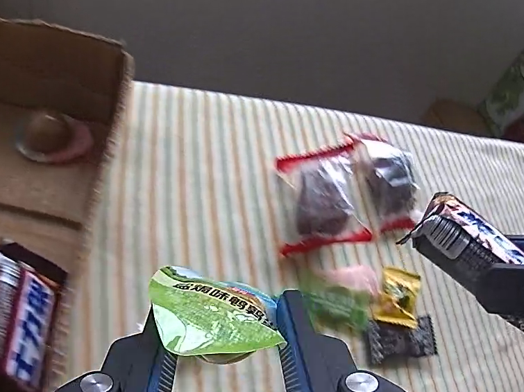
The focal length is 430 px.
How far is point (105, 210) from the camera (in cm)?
24.1
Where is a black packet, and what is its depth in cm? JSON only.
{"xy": [399, 339], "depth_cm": 23.4}
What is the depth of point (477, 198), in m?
0.34
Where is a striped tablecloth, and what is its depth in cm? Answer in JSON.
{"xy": [208, 163], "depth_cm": 28.1}
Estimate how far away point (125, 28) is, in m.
0.67
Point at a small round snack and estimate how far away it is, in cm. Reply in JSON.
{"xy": [49, 137], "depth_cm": 23.7}
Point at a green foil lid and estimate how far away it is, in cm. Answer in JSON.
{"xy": [210, 317], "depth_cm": 9.6}
